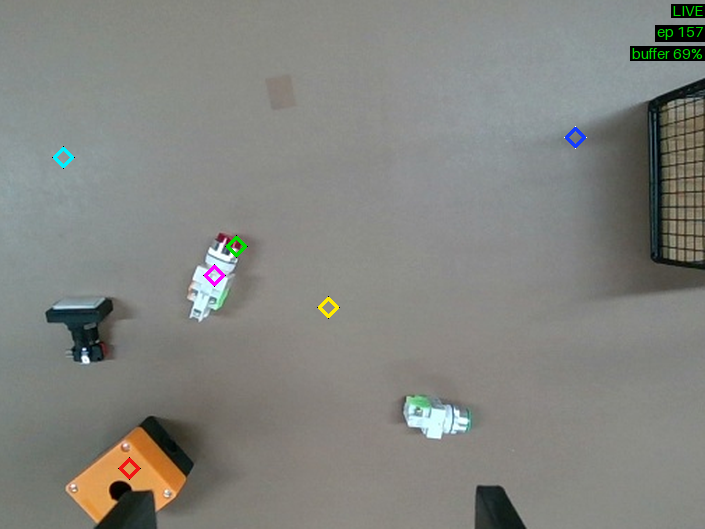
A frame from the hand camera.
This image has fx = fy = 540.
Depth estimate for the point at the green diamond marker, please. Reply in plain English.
About 0.510 m from the camera.
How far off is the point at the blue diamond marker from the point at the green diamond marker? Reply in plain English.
My estimate is 0.339 m.
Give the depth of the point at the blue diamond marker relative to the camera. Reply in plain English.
I'd estimate 0.523 m.
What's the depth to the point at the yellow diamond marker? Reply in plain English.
I'd estimate 0.534 m.
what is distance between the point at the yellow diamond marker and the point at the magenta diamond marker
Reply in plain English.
They're about 0.114 m apart.
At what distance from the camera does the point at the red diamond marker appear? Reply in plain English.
Maybe 0.479 m.
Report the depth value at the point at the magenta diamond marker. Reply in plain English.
0.502 m.
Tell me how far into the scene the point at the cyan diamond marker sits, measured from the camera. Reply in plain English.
Estimated at 0.515 m.
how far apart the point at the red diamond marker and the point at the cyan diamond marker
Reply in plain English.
~0.297 m
